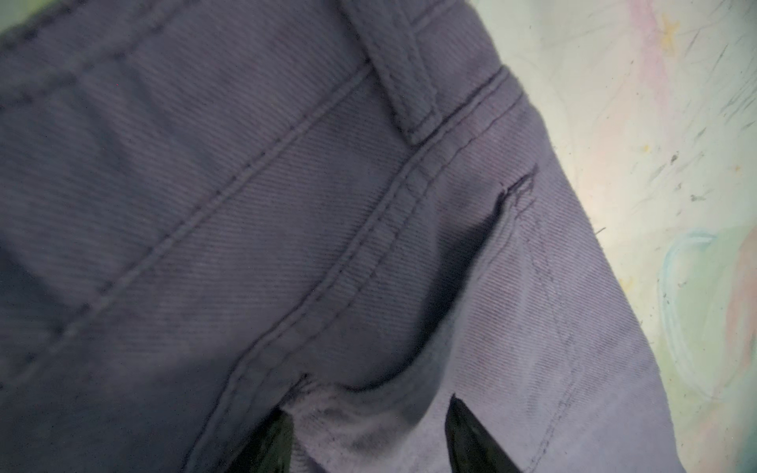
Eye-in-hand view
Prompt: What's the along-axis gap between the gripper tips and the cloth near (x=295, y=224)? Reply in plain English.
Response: Projected onto the approach axis, the distance from the fingertips to the cloth near (x=295, y=224) comes to 0.4 inches.

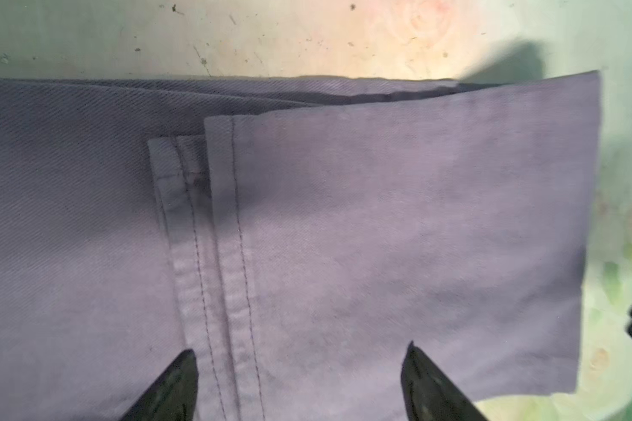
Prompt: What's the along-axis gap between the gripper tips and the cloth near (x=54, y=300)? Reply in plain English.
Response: Projected onto the approach axis, the distance from the fingertips to the cloth near (x=54, y=300) comes to 1.5 inches.

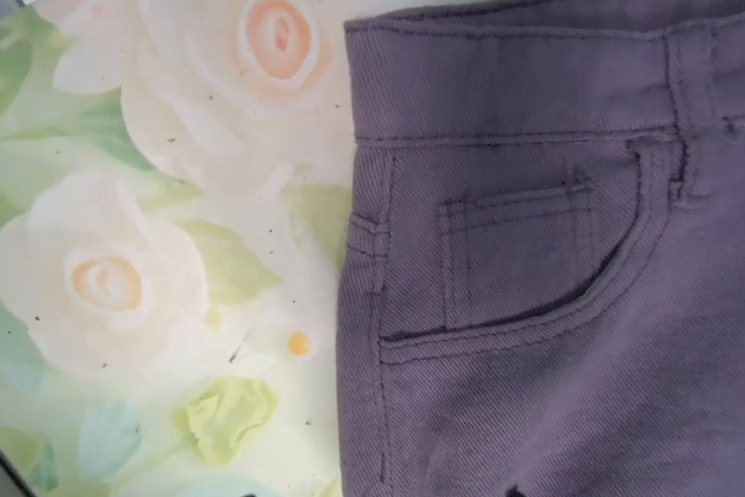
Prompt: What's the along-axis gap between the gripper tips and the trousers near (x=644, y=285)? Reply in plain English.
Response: Projected onto the approach axis, the distance from the fingertips to the trousers near (x=644, y=285) comes to 2.8 inches.

